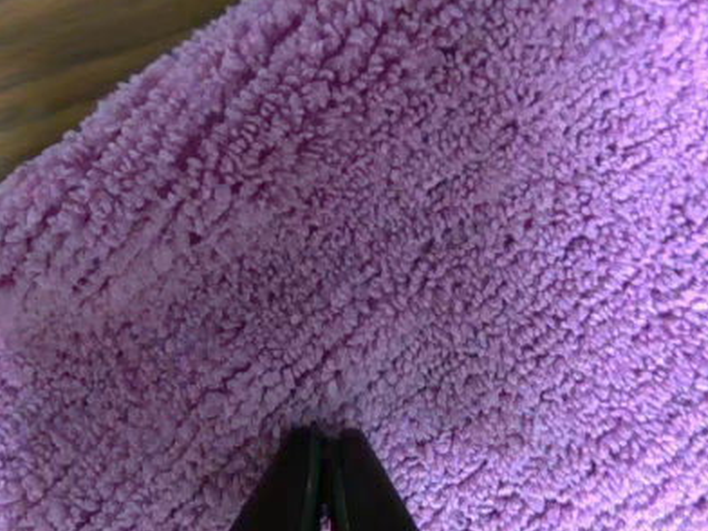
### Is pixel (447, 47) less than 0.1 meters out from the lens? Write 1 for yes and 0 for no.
1

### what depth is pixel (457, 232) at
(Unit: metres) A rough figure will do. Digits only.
0.09

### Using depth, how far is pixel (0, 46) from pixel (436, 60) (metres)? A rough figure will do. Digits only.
0.06

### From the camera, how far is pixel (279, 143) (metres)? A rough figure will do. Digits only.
0.09

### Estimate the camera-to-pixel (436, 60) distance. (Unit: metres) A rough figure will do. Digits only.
0.09

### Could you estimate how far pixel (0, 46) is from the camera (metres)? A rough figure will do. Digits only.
0.08

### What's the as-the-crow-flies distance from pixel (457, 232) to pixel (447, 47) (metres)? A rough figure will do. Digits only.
0.03

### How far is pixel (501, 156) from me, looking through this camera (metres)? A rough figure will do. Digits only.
0.09

